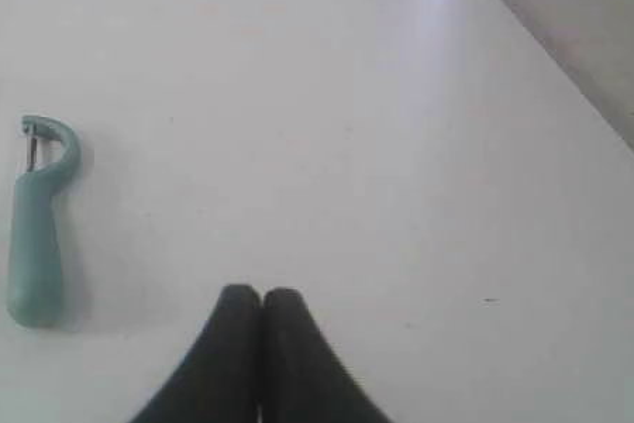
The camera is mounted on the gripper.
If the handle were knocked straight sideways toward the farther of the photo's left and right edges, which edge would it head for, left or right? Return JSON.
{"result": "right"}

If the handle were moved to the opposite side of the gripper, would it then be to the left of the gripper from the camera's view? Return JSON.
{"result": "no"}

